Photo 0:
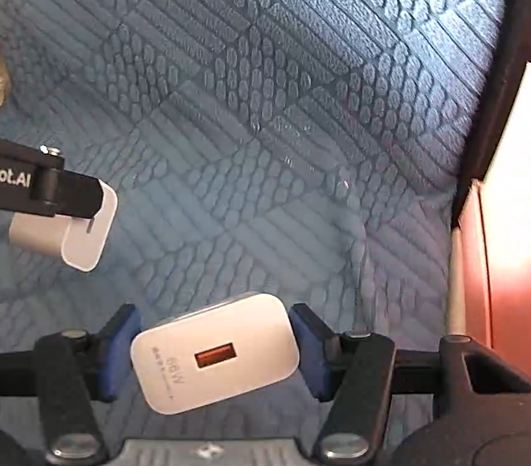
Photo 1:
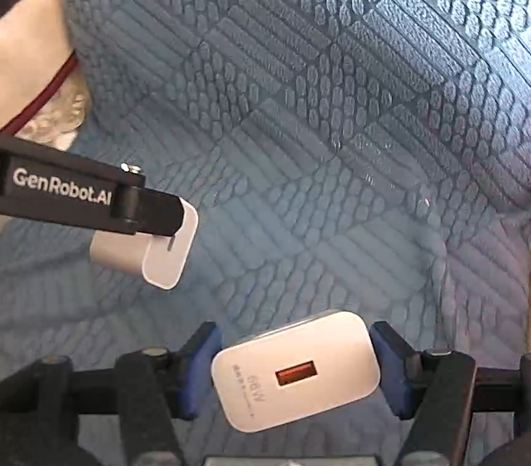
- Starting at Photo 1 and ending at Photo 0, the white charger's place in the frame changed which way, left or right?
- Left.
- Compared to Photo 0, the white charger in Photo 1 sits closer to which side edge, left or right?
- Right.
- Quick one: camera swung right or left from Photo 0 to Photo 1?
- Left.
